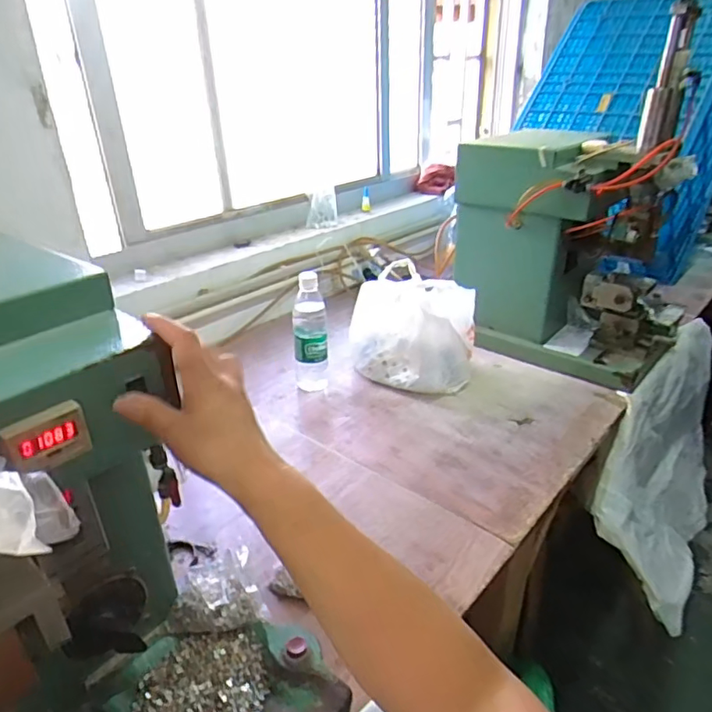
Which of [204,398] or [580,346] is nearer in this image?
[204,398]

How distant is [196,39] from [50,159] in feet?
1.54

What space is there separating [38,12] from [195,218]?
1.518 feet

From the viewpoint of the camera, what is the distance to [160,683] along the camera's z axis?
19.94 inches

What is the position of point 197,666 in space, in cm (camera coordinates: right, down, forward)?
(-14.9, 29.2, 52.3)

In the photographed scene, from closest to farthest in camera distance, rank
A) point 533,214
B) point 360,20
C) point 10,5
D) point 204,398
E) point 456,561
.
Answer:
point 204,398 < point 456,561 < point 10,5 < point 533,214 < point 360,20

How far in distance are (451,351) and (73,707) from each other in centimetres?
80.5

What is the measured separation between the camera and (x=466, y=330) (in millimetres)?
1117

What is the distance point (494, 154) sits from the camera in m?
1.04

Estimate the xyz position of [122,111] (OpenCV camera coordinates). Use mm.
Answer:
(-464, -487, 1124)

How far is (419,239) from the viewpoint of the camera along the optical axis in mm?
1650

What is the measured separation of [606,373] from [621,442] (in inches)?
5.50

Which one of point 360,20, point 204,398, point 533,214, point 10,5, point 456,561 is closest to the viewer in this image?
point 204,398

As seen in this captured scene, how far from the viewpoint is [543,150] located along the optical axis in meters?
0.99

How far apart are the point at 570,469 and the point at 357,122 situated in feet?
3.87

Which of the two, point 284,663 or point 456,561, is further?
point 456,561

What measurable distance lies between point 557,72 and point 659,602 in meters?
1.36

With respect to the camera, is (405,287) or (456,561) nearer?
(456,561)

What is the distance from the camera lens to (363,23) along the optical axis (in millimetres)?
1560

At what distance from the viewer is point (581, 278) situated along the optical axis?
3.723 ft

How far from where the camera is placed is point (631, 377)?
1.06 meters

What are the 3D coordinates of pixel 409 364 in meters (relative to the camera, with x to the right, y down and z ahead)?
(0.105, 0.017, 1.083)

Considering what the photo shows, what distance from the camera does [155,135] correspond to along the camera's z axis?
1.19 m
